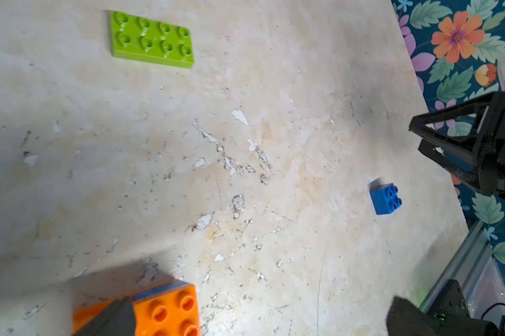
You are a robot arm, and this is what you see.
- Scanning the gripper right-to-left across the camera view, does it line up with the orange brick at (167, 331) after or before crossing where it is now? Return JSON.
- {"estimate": "after"}
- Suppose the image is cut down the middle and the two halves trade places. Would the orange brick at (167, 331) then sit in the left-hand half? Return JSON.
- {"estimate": "no"}
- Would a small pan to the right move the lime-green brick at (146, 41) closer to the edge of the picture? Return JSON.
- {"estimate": "yes"}
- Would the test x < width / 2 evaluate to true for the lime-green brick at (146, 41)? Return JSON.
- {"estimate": "yes"}
